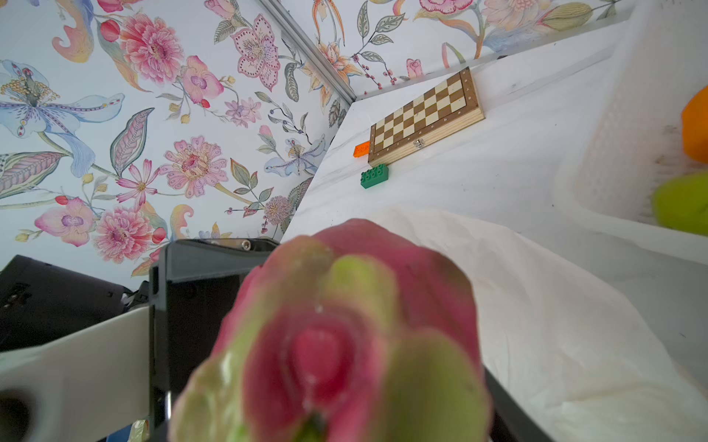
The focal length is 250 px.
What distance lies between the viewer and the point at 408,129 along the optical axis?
52.9 centimetres

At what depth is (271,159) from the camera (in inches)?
30.30

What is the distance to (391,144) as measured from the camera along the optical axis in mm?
544

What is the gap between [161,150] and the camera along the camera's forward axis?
600 millimetres

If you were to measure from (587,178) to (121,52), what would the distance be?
82.7 cm

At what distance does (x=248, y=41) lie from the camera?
68.3 centimetres

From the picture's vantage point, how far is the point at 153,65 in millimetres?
569

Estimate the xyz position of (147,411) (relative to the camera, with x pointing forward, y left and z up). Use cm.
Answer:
(12.5, 10.0, -9.6)

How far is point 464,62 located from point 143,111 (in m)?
0.756

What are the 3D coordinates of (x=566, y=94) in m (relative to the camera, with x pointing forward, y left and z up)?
(0.366, -0.330, 0.160)

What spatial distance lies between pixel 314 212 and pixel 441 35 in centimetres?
50.4

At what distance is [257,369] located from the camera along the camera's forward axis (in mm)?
57

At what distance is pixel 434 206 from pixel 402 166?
0.135 m

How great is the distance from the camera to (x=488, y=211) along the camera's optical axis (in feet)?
1.202

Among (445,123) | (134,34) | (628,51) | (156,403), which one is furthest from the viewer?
(134,34)

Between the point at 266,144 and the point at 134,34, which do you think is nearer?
the point at 134,34

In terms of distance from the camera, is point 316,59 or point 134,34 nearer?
point 134,34
